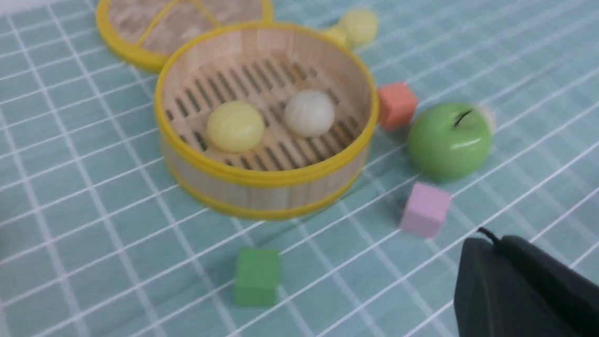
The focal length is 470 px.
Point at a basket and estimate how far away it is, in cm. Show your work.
Position in the image: (265, 177)
Opposite edges: (159, 130), (378, 112)
Size in the image = sqrt((378 - 159)^2 + (130 - 112)^2) = 220 px
Physical size: about 20.0 cm
Depth = focal length * physical size / size in the image = 470 * 20.0 / 220 = 42.7 cm
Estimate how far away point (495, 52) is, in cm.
70.2
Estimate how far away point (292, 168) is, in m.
0.453
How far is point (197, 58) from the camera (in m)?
0.521
